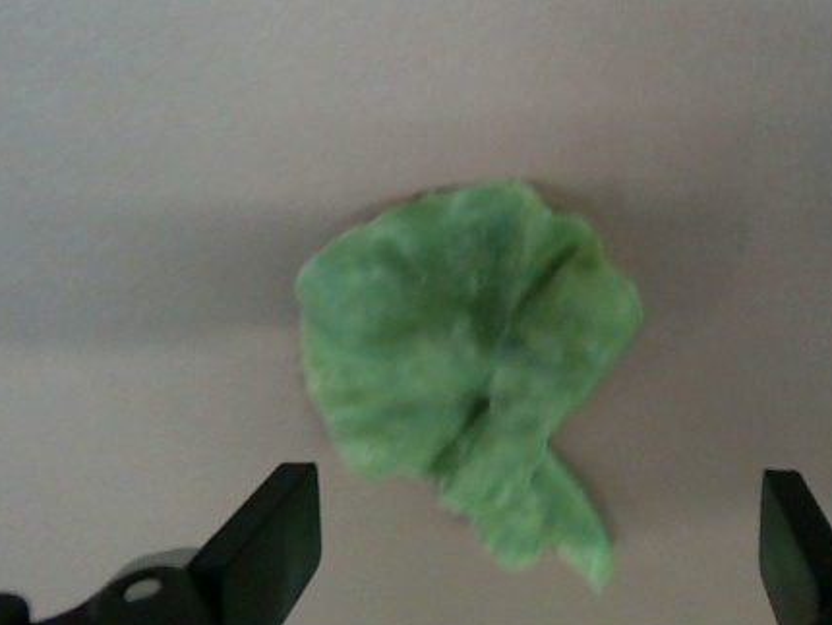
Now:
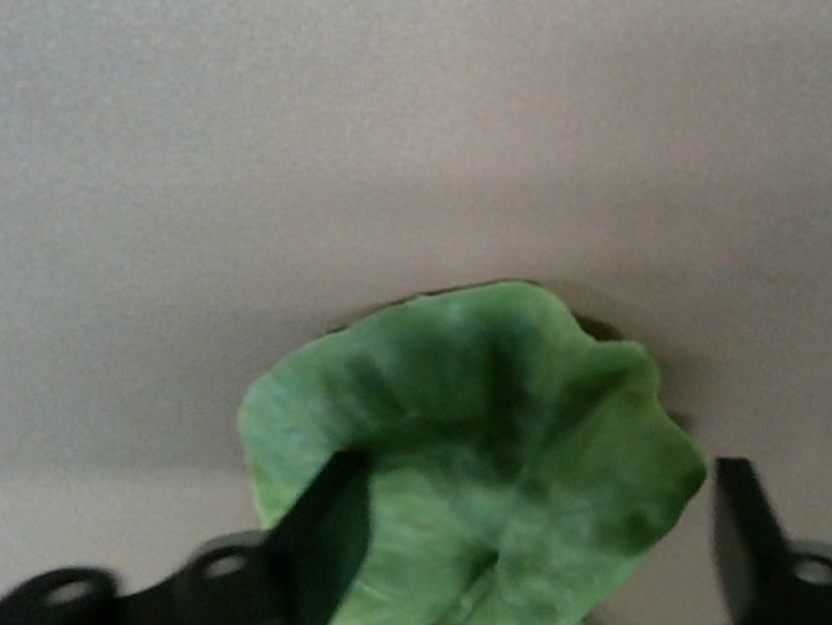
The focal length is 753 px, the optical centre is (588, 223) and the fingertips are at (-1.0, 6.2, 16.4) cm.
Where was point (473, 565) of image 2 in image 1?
[469, 410]
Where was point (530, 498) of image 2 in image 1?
[512, 347]
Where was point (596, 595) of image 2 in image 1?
[568, 403]
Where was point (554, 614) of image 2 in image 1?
[537, 427]
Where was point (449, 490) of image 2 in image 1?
[450, 349]
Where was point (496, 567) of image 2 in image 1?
[488, 408]
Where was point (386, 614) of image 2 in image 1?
[405, 442]
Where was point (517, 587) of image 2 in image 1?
[507, 413]
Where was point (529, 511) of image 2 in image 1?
[512, 357]
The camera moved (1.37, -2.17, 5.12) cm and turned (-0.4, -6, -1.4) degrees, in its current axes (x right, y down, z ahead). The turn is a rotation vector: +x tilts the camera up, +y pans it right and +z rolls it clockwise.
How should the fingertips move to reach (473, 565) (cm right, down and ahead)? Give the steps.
Match in image 1: (469, 410)
Lens distortion: small
Corrected for the turn = (469, 410) rotated by (0.4, 6, 1.4) degrees = (545, 400)
Disparity in y = 400 - 565 = -165 px
Pixels from centre = 400 - 223 = 177 px
Depth = (focal length * move down - pixels from centre * move ahead) / disparity = (753 * (-2.17) - 177 * 5.12) / (-165) = (-1634.01 - 906.24) / (-165) = -2540.25 / (-165) = 15.4 cm
Right of the camera = (x - centre x) * depth / focal length = (473 - 588) * 15.4 / 753 = -2.4 cm
Down from the camera = (y - centre y) * depth / focal length = (565 - 223) * 15.4 / 753 = 7.0 cm
From the fingertips = (right, down, depth) - fingertips = (-2.4, 7.0, 15.4) - (-1.0, 6.2, 16.4) = (-1.4, 0.8, -1.0) cm
Would the fingertips close on that exact spot? yes
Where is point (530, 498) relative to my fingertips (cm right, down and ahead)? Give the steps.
Match in image 1: (512, 347)
Lens distortion: small
Corrected for the turn = (512, 347) rotated by (0.4, 6, 1.4) degrees = (588, 340)
Disparity in y = 340 - 498 = -158 px
Pixels from centre = 340 - 223 = 117 px
Depth = (focal length * move down - pixels from centre * move ahead) / disparity = (753 * (-2.17) - 117 * 5.12) / (-158) = (-1634.01 - 599.04) / (-158) = -2233.05 / (-158) = 14.1 cm
Right of the camera = (x - centre x) * depth / focal length = (530 - 588) * 14.1 / 753 = -1.1 cm
Down from the camera = (y - centre y) * depth / focal length = (498 - 223) * 14.1 / 753 = 5.1 cm
From the fingertips = (right, down, depth) - fingertips = (-1.1, 5.1, 14.1) - (-1.0, 6.2, 16.4) = (-0.1, -1.1, -2.3) cm
Would the fingertips close on that exact spot? maybe
